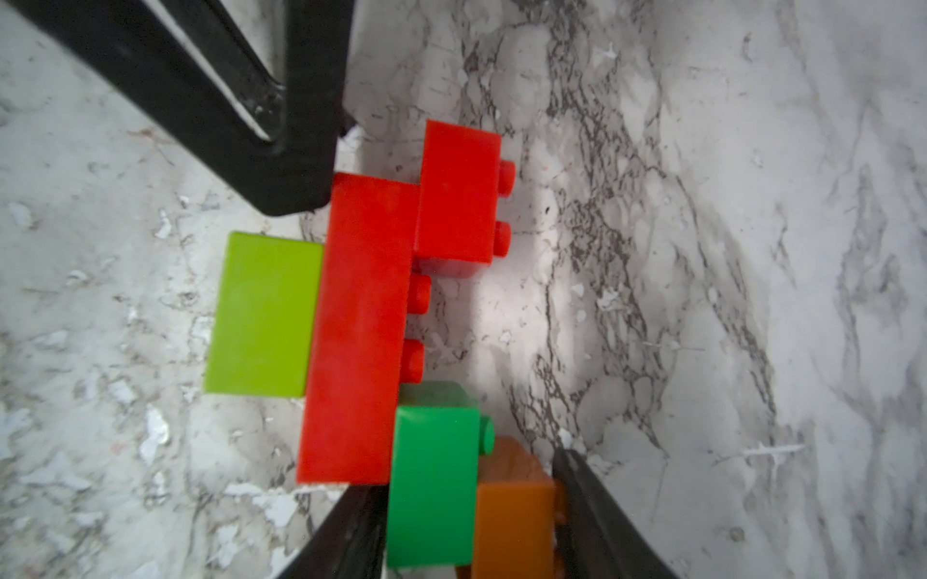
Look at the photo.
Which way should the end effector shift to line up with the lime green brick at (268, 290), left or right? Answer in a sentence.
For the lime green brick at (268, 290), it's left.
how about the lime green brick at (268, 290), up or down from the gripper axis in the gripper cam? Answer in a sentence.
Head up to aim at the lime green brick at (268, 290).
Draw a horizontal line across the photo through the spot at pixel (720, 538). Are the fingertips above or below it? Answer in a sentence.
In the photo, the fingertips are above the spot at pixel (720, 538).
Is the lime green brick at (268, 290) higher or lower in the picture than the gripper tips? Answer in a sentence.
In the picture, the lime green brick at (268, 290) appears higher than the gripper tips.
